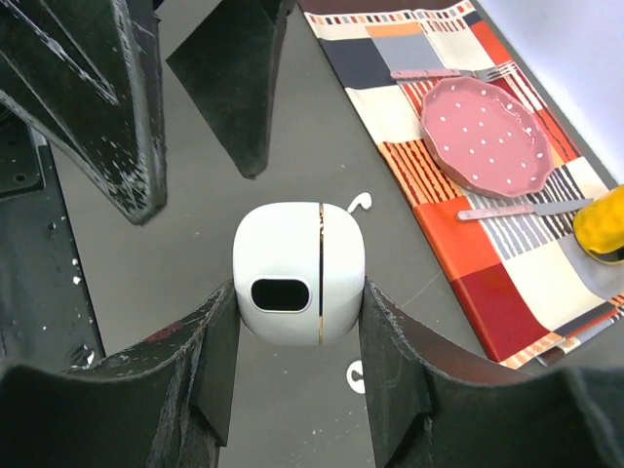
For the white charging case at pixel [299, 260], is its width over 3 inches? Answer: no
